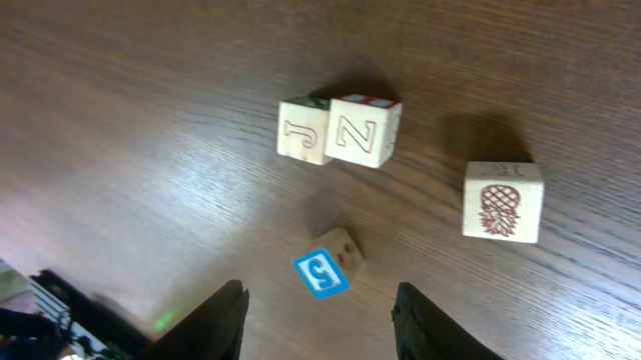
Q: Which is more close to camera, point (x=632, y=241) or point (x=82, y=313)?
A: Point (x=632, y=241).
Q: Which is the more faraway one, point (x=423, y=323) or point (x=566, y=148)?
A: Point (x=566, y=148).
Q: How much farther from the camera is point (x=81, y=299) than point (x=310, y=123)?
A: About 0.278 m.
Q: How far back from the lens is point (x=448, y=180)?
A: About 0.179 m.
